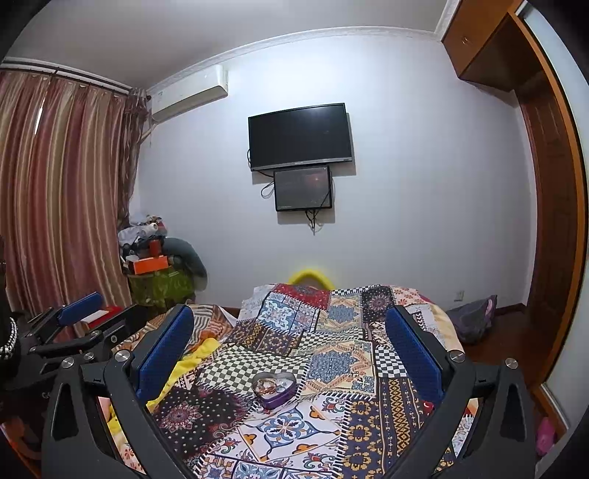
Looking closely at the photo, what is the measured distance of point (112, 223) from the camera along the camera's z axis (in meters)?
1.554

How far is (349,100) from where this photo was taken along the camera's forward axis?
139.1 cm

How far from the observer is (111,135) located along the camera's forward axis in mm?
1506

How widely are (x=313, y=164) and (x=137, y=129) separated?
6.073ft

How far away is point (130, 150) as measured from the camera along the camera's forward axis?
1.754m

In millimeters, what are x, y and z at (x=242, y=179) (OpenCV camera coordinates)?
(-348, -497, 1692)

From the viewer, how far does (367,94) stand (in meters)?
1.345

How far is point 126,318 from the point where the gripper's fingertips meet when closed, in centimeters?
23.1

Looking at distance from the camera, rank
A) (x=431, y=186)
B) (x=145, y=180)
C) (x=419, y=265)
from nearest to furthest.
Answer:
(x=431, y=186), (x=419, y=265), (x=145, y=180)

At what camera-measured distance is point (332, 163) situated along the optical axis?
1.503 m

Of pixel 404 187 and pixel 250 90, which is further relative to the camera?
pixel 250 90

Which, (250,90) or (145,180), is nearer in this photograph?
(250,90)

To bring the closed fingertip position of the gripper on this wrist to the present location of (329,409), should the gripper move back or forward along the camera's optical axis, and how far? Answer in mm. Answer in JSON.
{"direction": "forward", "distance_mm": 205}

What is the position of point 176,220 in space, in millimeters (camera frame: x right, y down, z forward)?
(-1004, -210, 1900)

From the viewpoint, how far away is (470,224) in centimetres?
129.7

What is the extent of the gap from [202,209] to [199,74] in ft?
4.113

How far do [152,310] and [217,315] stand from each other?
83.3cm

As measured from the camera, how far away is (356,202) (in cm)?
151.0

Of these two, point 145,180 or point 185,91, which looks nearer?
point 185,91

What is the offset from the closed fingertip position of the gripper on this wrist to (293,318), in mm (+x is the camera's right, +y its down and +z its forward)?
(24, 236, 674)

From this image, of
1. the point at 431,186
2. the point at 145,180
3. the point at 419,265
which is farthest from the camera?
the point at 145,180

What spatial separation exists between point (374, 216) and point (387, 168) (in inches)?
13.89

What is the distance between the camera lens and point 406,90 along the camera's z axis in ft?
4.114

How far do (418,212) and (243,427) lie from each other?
5.211ft

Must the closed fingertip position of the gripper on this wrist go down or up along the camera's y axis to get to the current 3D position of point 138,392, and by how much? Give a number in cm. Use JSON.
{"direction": "down", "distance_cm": 2.0}

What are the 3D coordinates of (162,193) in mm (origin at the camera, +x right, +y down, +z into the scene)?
(-1192, -481, 1906)

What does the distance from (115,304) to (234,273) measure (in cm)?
110.9
